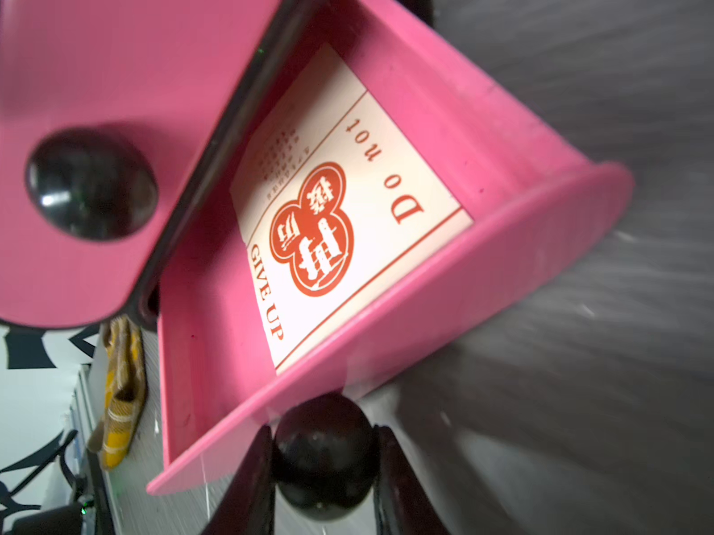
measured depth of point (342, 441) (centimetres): 7.6
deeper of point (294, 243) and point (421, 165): point (294, 243)
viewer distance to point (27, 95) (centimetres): 6.5
